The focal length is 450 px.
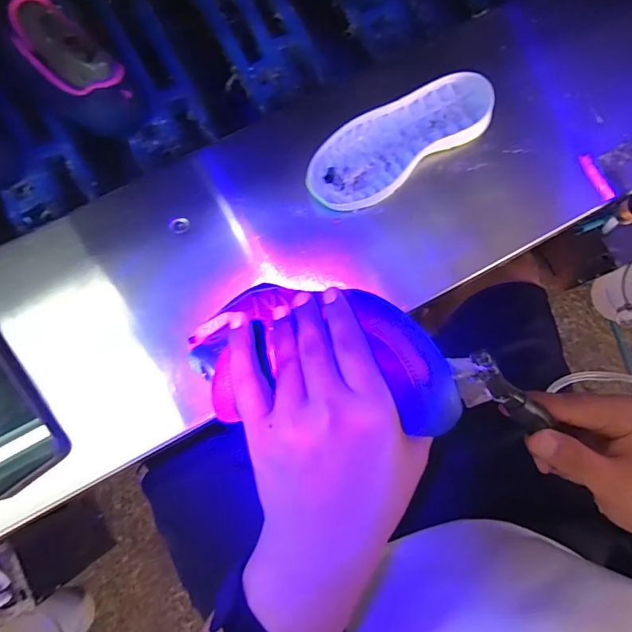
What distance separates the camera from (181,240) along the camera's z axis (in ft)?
1.899

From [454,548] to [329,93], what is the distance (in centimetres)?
48.1

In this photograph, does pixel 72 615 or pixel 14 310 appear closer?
pixel 14 310

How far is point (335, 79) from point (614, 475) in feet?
1.515

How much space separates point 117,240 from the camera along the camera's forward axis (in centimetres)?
52.5

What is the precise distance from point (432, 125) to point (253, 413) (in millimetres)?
345

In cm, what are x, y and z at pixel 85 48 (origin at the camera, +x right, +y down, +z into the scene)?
(-20.5, -24.4, 42.8)

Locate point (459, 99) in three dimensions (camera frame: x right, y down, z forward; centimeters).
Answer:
(14.9, -22.1, 44.1)

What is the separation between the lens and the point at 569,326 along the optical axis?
1.150 m

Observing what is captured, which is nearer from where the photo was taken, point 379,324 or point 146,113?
point 379,324

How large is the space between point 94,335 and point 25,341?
2.95 inches

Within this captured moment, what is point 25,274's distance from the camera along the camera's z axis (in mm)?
480

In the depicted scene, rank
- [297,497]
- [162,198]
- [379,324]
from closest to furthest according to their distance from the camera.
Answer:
[297,497], [379,324], [162,198]

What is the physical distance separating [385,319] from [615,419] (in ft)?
0.548

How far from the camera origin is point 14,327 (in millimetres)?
476

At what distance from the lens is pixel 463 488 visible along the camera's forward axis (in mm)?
502

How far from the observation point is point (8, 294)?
47.3 cm

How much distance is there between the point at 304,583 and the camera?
24.0 cm

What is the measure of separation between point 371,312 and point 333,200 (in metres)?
0.193

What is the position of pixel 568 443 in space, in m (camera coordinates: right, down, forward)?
(0.162, 0.081, 0.274)

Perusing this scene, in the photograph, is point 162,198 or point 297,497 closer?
point 297,497

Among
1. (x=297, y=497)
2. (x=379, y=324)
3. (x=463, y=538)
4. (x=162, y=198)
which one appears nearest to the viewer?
(x=297, y=497)

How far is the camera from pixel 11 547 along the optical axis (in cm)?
49.9
